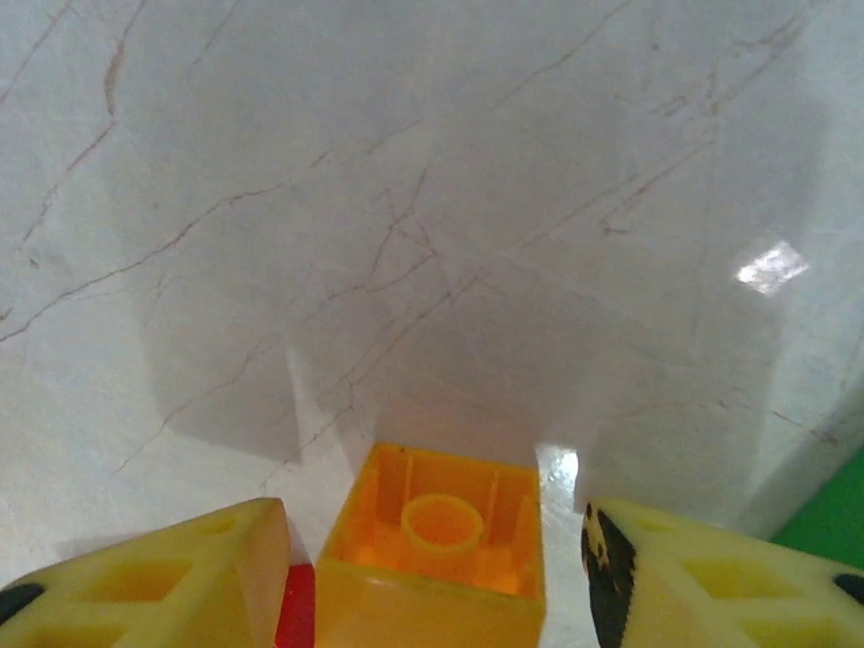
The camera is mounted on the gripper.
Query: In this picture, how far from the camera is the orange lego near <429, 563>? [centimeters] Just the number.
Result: 8.0
